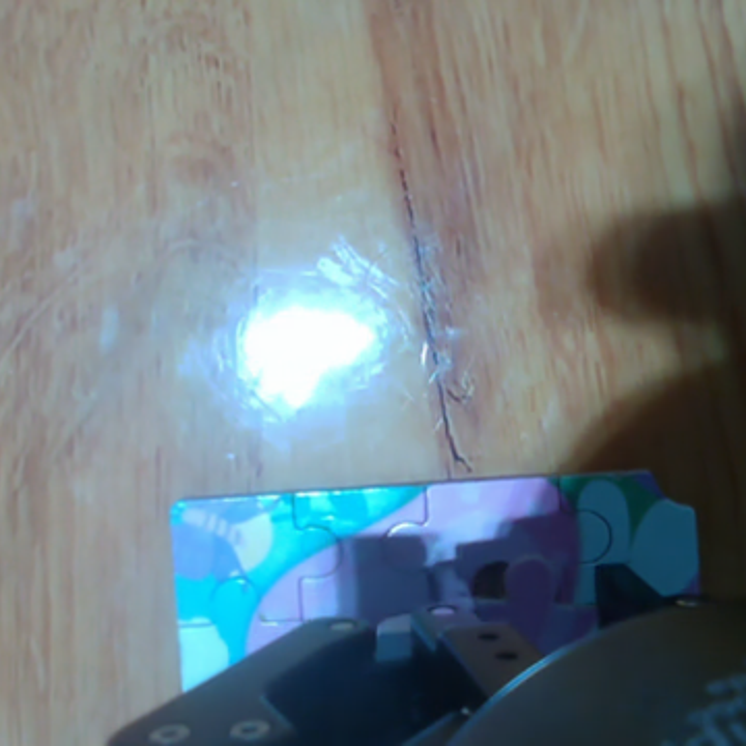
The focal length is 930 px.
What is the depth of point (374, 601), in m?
0.22
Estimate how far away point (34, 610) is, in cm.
22.9
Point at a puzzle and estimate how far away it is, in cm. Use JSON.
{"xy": [492, 548], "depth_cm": 21.7}
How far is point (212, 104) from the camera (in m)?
0.22
